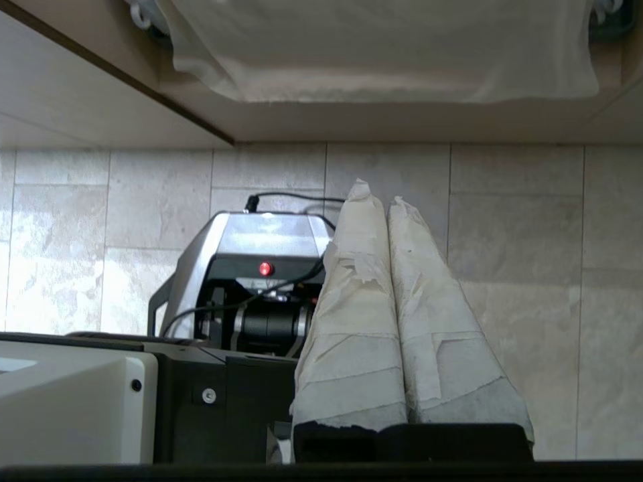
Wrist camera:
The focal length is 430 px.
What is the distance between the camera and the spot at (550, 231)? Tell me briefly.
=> 1.06 metres, roughly.
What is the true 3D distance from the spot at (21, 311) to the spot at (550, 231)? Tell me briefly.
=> Around 1.55 metres, point to point.
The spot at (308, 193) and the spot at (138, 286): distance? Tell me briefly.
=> Somewhere around 0.57 metres.
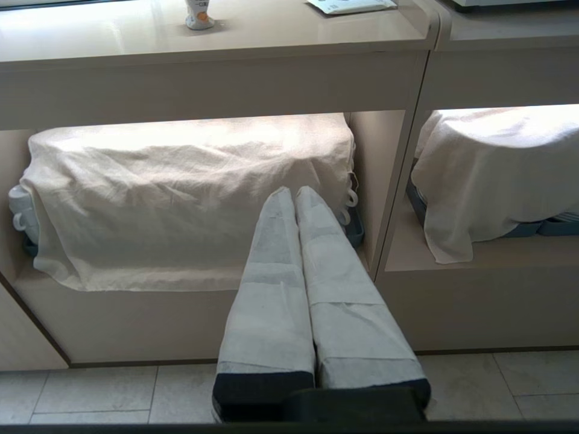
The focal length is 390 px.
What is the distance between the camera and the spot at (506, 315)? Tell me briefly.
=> 1.04 metres, roughly.
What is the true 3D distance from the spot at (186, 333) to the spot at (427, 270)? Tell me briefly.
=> Around 0.62 metres, point to point.
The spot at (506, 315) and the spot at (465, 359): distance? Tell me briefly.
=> Somewhere around 0.20 metres.
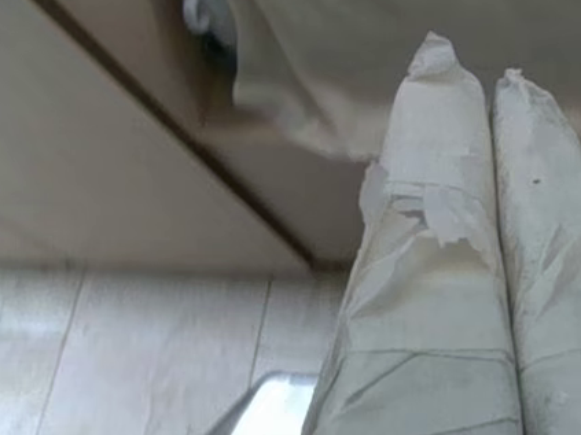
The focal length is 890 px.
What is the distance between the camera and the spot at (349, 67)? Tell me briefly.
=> 0.89 metres, roughly.
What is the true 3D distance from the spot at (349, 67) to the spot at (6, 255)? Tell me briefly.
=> Around 0.81 metres, point to point.
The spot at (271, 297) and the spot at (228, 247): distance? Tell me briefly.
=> Somewhere around 0.13 metres.
